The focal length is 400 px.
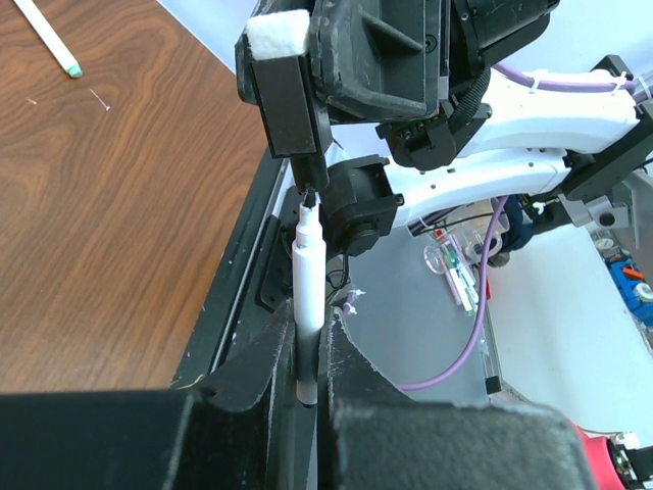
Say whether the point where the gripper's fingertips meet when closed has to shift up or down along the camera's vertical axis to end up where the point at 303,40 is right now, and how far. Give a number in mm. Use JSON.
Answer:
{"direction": "up", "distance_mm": 68}

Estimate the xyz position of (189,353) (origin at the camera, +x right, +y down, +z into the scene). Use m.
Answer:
(-0.122, 0.089, 0.335)

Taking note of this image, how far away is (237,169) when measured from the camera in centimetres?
49.0

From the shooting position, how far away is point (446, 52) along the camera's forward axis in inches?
6.18

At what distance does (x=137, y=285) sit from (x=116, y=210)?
0.070m

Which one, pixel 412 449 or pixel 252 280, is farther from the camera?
pixel 252 280

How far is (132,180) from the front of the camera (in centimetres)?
36.9

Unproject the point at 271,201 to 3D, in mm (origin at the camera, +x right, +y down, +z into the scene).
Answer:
(-79, -60, 513)

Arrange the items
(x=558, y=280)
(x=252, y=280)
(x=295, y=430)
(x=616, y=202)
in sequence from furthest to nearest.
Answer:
1. (x=558, y=280)
2. (x=616, y=202)
3. (x=252, y=280)
4. (x=295, y=430)

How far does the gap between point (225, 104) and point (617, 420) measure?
7.496 feet

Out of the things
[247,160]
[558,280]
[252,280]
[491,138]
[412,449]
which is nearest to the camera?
[412,449]

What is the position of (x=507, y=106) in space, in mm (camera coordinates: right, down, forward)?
(137, -111, 310)

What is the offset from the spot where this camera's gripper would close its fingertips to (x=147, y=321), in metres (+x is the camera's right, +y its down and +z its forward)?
(-0.142, 0.034, 0.172)

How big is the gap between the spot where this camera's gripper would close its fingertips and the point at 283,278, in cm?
30.7

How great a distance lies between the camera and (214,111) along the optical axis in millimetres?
508

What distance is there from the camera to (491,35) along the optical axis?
22.2 centimetres

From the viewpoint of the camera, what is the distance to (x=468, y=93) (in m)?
0.267

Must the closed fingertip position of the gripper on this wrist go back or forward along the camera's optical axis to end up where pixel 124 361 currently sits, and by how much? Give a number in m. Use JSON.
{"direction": "forward", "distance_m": 0.145}

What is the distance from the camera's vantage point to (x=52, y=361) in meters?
0.260

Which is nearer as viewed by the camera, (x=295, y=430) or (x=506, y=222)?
(x=295, y=430)

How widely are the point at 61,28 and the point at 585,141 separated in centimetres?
51.6

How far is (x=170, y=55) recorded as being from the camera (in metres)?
0.492

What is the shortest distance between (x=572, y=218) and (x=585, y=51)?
0.287m

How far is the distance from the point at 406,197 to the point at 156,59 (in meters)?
0.340

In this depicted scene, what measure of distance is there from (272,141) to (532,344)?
260.7 cm

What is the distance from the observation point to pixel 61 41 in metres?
0.366

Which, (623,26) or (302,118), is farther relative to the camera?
(623,26)
